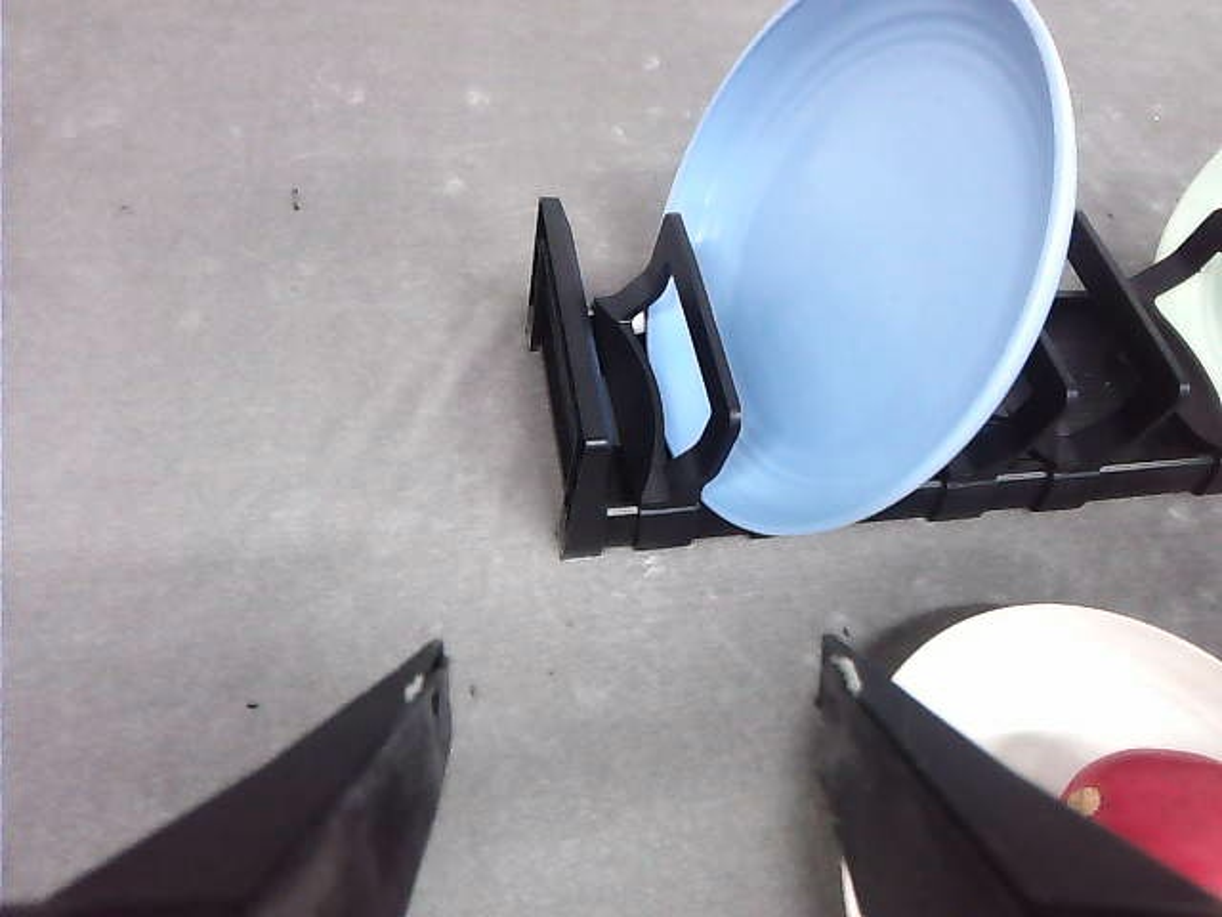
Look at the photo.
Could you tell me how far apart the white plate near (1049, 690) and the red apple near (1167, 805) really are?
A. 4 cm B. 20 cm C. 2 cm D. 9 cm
D
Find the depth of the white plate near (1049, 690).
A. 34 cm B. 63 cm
A
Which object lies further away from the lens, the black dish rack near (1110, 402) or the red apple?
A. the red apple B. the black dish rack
B
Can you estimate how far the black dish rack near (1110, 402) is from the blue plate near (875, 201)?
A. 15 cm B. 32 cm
A
